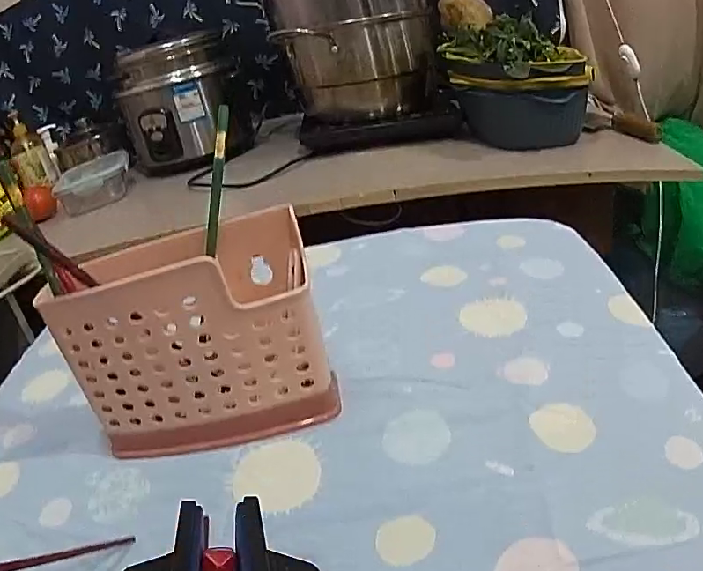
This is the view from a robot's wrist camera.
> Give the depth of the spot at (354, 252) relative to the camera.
Depth: 64.2 cm.
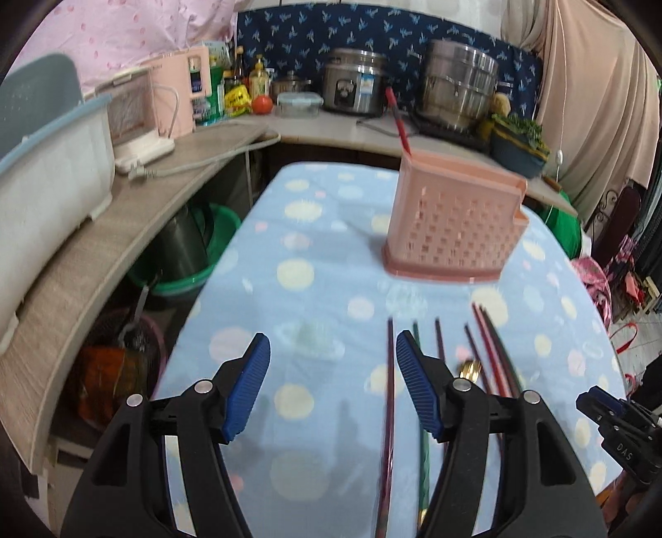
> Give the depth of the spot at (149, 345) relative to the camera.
Depth: 42.5 cm.
